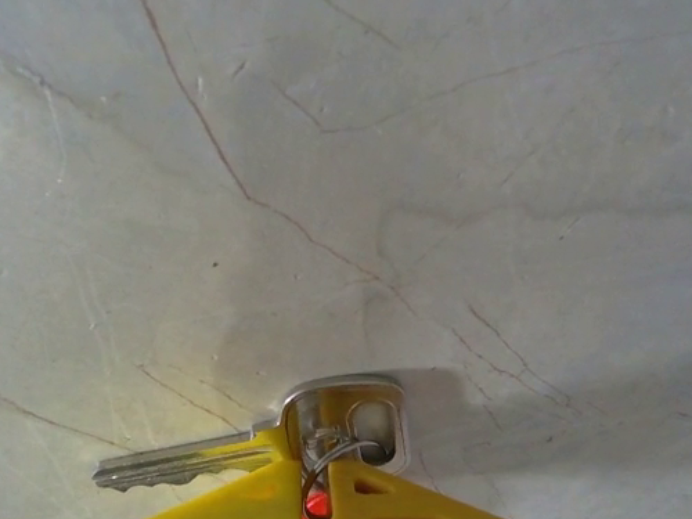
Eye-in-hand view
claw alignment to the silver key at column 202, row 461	1.9 cm left / 0.5 cm up
